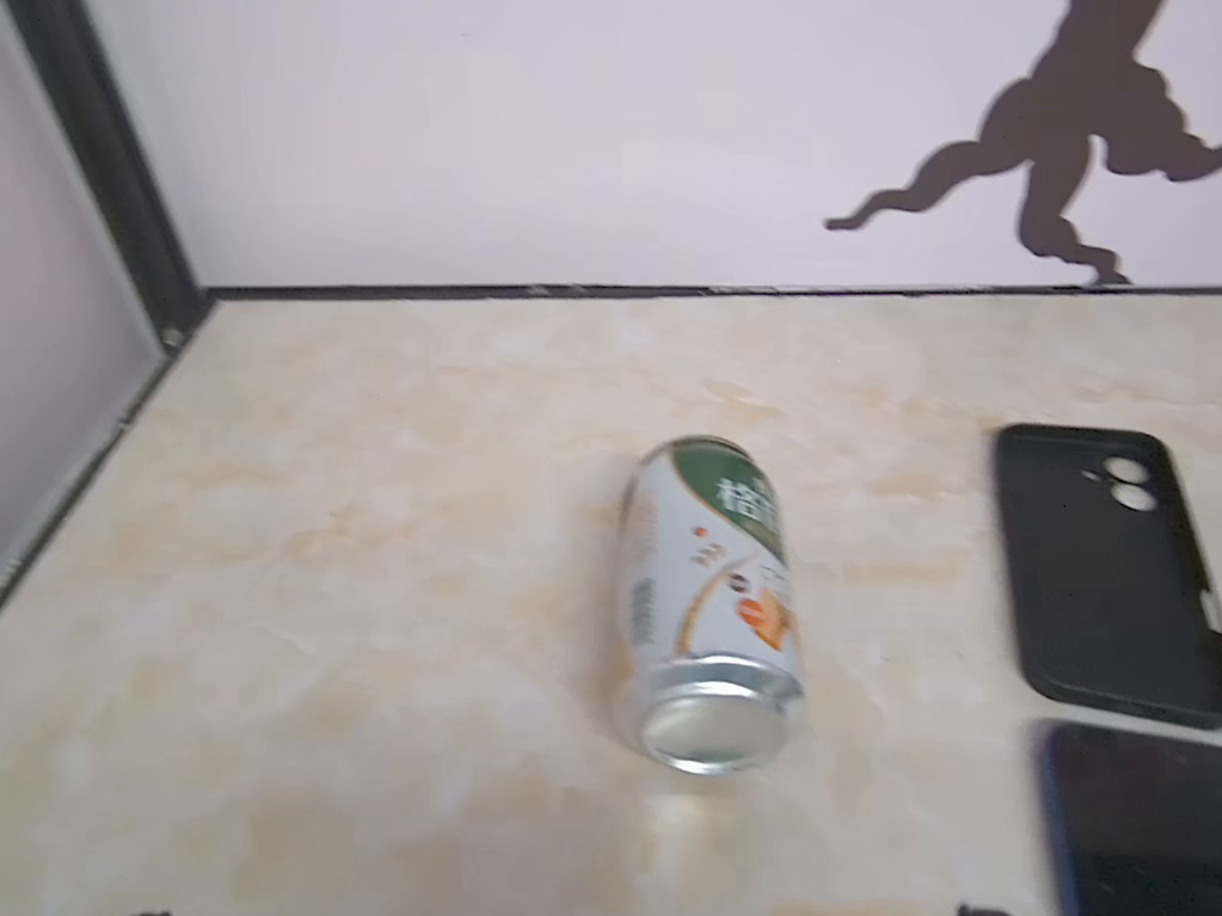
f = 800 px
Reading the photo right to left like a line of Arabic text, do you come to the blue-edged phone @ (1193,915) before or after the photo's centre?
before

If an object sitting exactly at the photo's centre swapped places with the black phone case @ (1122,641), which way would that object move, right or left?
right

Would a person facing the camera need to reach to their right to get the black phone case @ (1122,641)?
no

